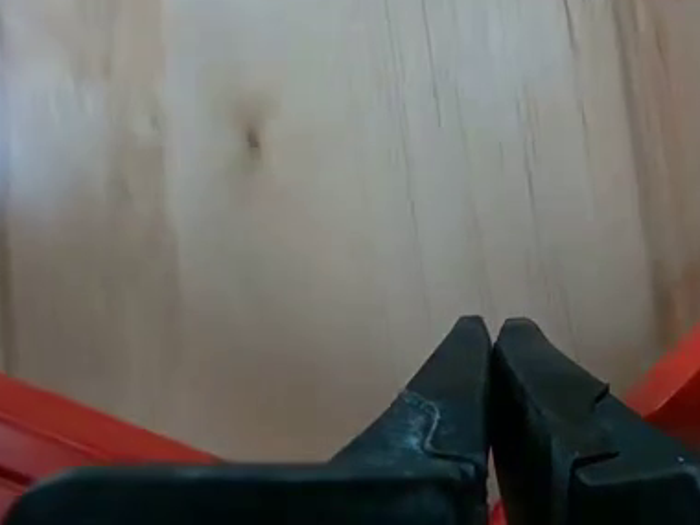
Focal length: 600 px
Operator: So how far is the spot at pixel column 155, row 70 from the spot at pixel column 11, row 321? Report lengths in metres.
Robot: 0.068 metres
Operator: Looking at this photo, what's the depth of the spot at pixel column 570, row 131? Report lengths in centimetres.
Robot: 11.9 centimetres
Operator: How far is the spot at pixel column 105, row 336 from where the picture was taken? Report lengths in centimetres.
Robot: 14.8 centimetres
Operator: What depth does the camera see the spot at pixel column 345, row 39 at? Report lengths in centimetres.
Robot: 13.1 centimetres
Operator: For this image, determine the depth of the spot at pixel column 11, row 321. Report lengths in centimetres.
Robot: 15.4 centimetres
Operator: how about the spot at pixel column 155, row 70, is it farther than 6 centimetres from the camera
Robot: Yes
